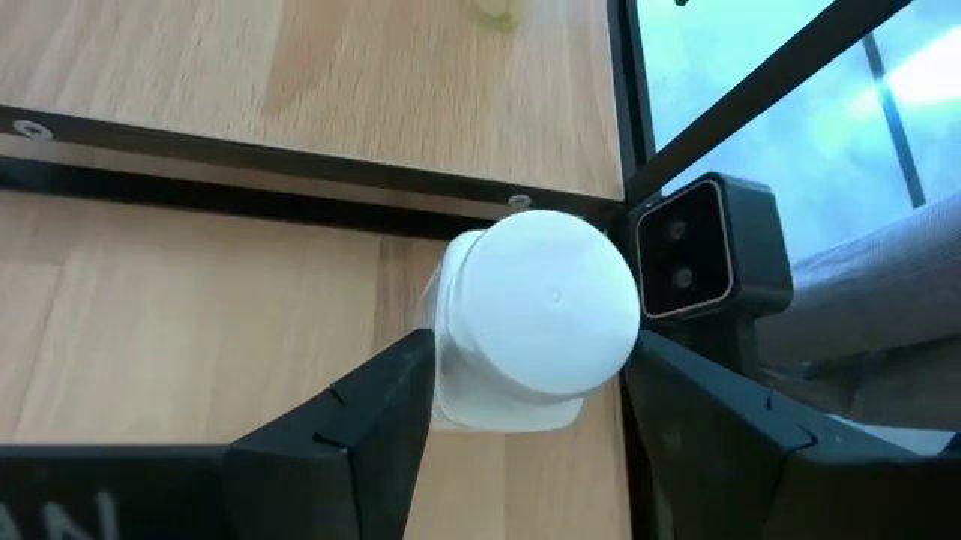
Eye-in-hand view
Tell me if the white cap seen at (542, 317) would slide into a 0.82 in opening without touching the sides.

nope

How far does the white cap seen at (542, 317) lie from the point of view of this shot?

The distance from the camera to the white cap seen at (542, 317) is 0.101 m.

